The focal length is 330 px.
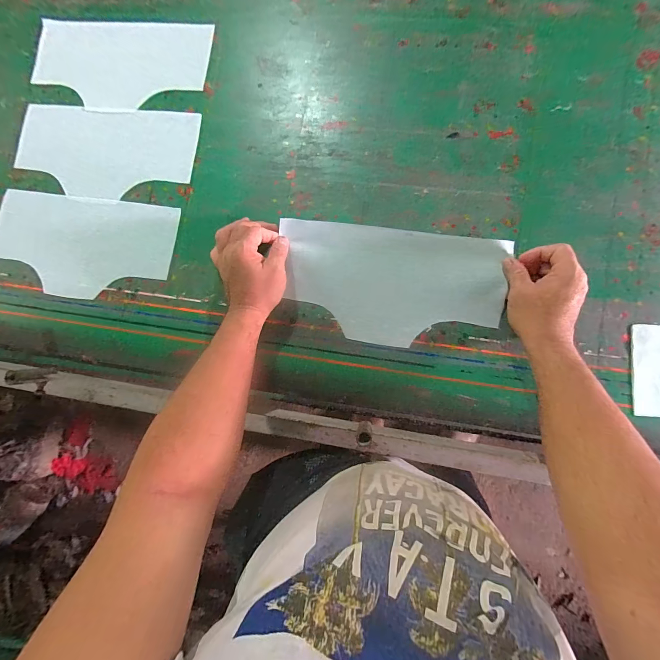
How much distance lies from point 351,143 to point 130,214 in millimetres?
386

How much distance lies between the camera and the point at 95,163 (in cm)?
56.8

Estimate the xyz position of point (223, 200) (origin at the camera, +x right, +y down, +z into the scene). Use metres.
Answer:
(-0.171, -0.209, 0.535)

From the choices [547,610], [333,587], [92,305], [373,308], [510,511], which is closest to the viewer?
[333,587]

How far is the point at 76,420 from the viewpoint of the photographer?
154.2 cm

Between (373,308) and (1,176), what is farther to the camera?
(1,176)

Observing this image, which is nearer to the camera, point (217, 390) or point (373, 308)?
point (217, 390)

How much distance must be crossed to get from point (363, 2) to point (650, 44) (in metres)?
0.441

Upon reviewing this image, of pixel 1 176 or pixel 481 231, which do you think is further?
pixel 1 176

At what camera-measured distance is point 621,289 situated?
0.458 meters

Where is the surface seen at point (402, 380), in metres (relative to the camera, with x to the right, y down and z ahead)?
(0.104, 0.073, 0.476)

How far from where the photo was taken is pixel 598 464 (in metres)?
0.310

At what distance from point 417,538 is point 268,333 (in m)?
0.316

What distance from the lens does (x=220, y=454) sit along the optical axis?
1.174 feet

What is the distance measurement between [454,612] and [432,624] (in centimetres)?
2.2

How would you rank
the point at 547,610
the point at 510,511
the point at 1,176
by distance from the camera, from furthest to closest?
the point at 510,511, the point at 1,176, the point at 547,610

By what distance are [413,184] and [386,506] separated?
437 mm

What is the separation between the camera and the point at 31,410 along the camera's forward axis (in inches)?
56.12

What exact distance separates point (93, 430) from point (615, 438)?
1.934 meters

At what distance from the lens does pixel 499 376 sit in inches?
18.11

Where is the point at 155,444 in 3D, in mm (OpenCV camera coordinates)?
(-173, 114, 328)

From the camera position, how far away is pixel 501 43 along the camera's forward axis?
51.1 cm

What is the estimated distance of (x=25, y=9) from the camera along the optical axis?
649 millimetres
